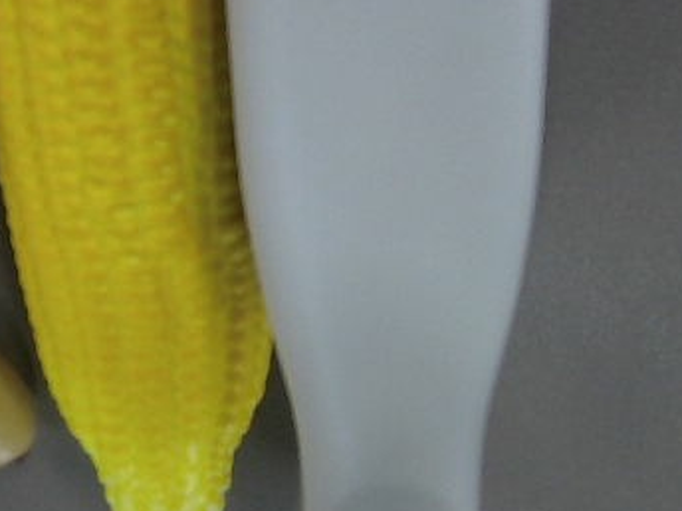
I'm wondering how far the spot at (663, 131) is from the spot at (659, 422). Use mm. Digits only.
60
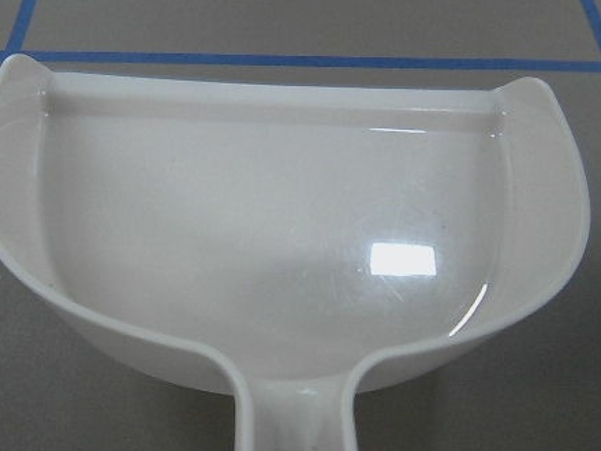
I'm wondering how far the spot at (0, 153) is from the spot at (567, 233). Use mm. Digits only.
187
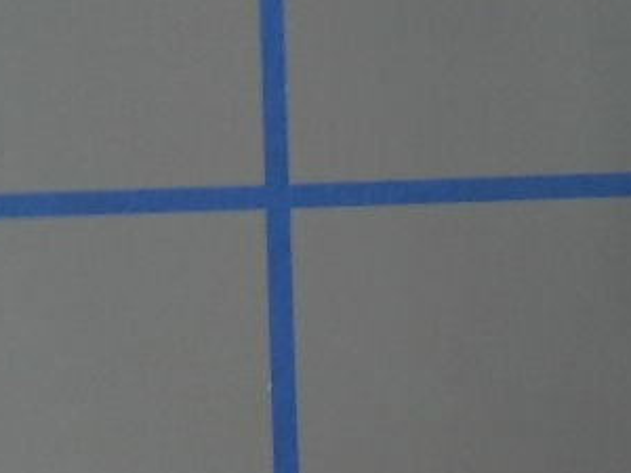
I'm wondering how far the spot at (388, 173) is from the spot at (232, 438). Use mm. Digits only.
121
